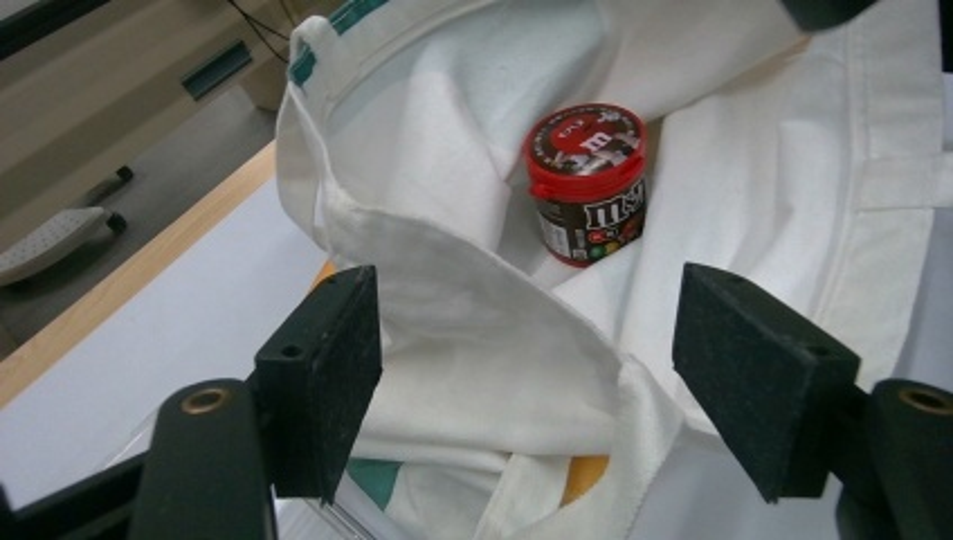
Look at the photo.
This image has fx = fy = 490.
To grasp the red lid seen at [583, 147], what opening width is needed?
6.2 cm.
